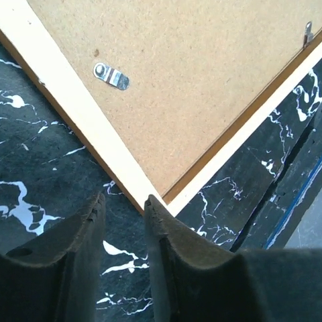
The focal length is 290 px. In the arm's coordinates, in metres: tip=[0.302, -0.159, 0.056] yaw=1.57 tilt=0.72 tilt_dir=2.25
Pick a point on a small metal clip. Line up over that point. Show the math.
Small metal clip: pixel (111, 75)
Spot straight below the gripper: (88, 170)
Error right in the image ~ 0.011 m
Error up in the image ~ 0.057 m
Image right, in the arm's axes = (cos(yaw), sin(yaw)) = (cos(1.57), sin(1.57)) = (0.001, 1.000)
Image up, in the arm's axes = (-sin(yaw), cos(yaw)) = (-1.000, 0.001)
Move = error right * image right + error up * image up = 0.011 * (0.001, 1.000) + 0.057 * (-1.000, 0.001) = (-0.057, 0.011) m
Goal = tip + move = (0.302, -0.159) + (-0.057, 0.011) = (0.245, -0.148) m
Length of the move = sqrt((-0.057)**2 + 0.011**2) = 0.058 m
Lined up already (within 0.02 m)? 0.058 >= 0.02, so no
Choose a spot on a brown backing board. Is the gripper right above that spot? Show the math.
Brown backing board: pixel (197, 87)
Spot straight below the gripper: (88, 170)
Error right in the image ~ 0.075 m
Error up in the image ~ 0.043 m
Image right, in the arm's axes = (cos(yaw), sin(yaw)) = (cos(1.57), sin(1.57)) = (0.001, 1.000)
Image up, in the arm's axes = (-sin(yaw), cos(yaw)) = (-1.000, 0.001)
Move = error right * image right + error up * image up = 0.075 * (0.001, 1.000) + 0.043 * (-1.000, 0.001) = (-0.043, 0.075) m
Goal = tip + move = (0.302, -0.159) + (-0.043, 0.075) = (0.259, -0.084) m
Length of the move = sqrt((-0.043)**2 + 0.075**2) = 0.086 m
Lined up (within 0.02 m)? 0.086 >= 0.02, so no
